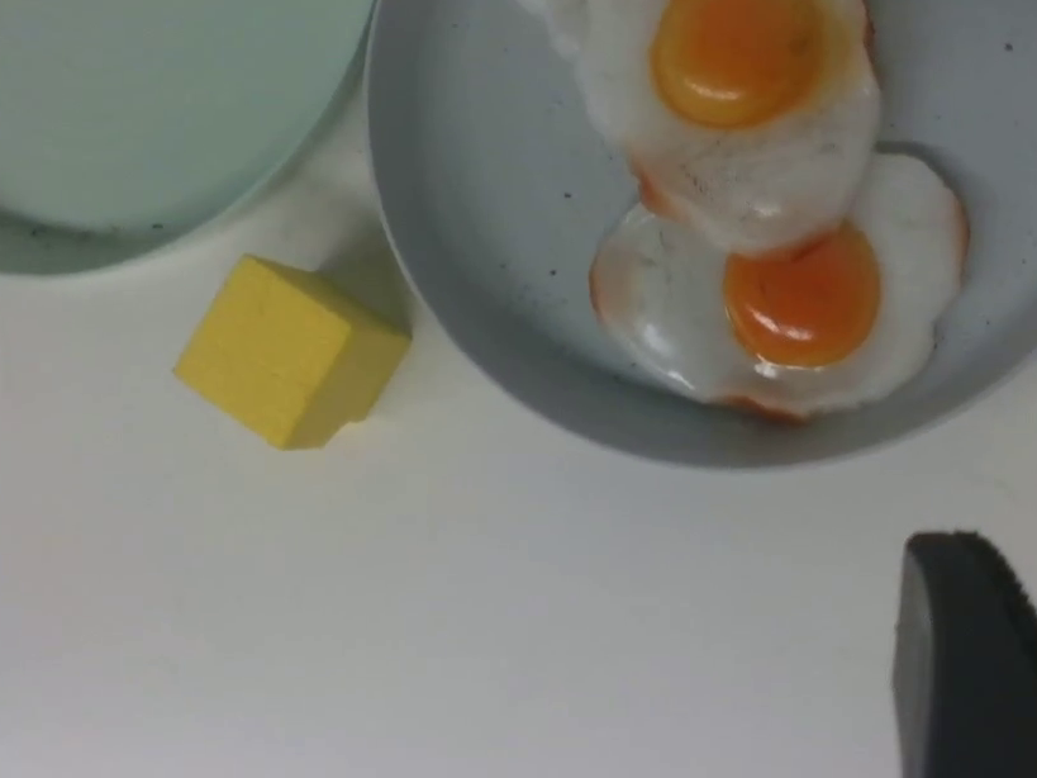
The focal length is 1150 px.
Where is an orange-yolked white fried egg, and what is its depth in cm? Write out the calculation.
Location: (788, 336)
Opposite edges: (611, 335), (963, 261)
Apparent span = √((963 - 611)² + (335 - 261)²) = 360 px
Real span ≈ 8.6 cm
Depth = focal length × real span / apparent span = 1150 × 8.6 / 360 = 27.5 cm
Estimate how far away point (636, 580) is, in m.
0.29
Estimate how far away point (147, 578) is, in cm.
31.5
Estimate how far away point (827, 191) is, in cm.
26.4
